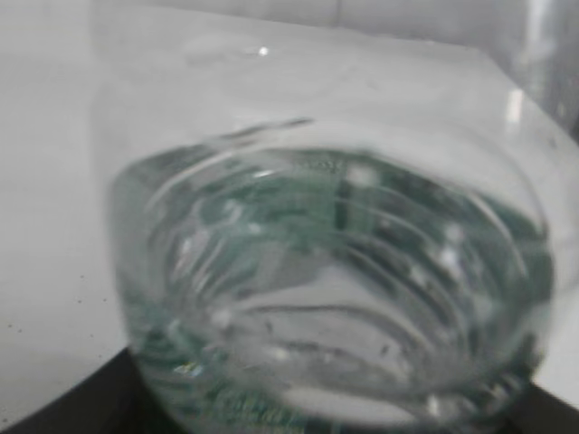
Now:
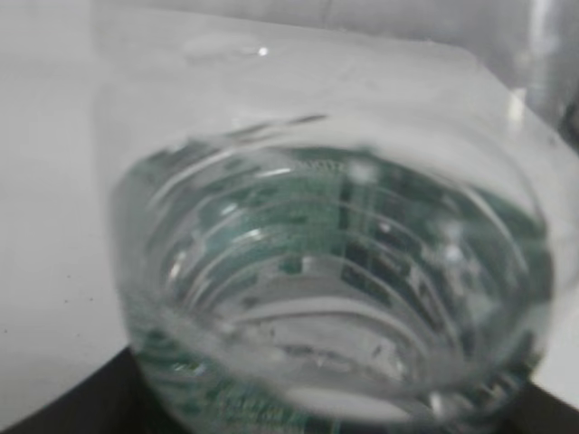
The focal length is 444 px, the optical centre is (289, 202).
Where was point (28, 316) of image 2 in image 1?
[33, 314]
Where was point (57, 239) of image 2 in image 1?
[61, 238]
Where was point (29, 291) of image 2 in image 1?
[34, 290]
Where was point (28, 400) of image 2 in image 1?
[35, 398]
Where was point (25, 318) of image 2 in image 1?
[31, 317]
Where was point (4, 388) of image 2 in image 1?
[10, 385]
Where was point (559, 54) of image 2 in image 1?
[556, 57]
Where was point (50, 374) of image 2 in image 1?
[56, 372]
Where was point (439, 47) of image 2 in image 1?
[437, 49]
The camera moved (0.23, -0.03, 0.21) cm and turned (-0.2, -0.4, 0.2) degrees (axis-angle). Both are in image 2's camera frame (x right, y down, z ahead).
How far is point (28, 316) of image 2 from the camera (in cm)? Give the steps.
Match in image 1: (33, 314)
Lens distortion: small
Without the rotation = (33, 314) rotated by (0.2, 0.4, -0.2) degrees = (38, 313)
Shift in x = 38 - 28 = 10 px
Pixels from centre = 38 - 289 = -251 px
Depth = (focal length * move right - pixels from centre * move ahead) / shift = (444 * 0.23 - (-251) * 0.21) / 10 = (102.12 - (-52.71)) / 10 = 154.83 / 10 = 15.5 cm
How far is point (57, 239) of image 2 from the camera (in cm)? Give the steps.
Match in image 1: (61, 238)
Lens distortion: small
Without the rotation = (61, 238) rotated by (0.2, 0.4, -0.2) degrees = (65, 237)
Shift in x = 65 - 57 = 8 px, too small to triangulate
Depth by eye ~ 19.1 cm
